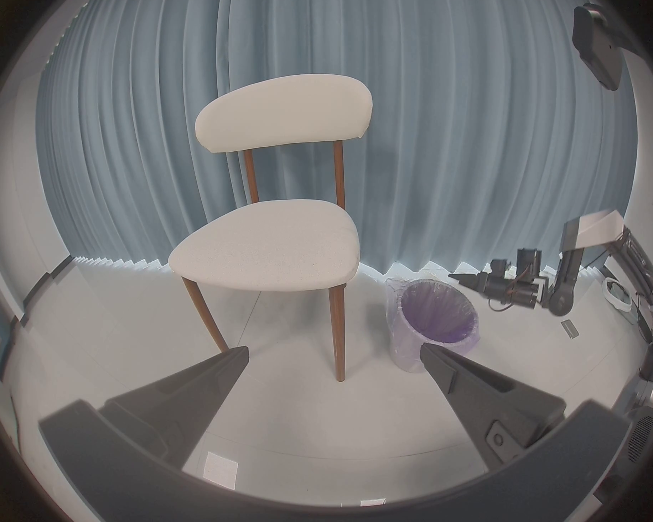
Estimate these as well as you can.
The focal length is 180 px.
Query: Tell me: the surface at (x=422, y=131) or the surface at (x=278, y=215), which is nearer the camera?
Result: The surface at (x=278, y=215).
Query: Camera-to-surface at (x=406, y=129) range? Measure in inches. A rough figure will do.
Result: Approx. 20 inches.
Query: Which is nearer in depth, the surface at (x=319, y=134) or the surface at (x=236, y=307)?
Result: The surface at (x=319, y=134).
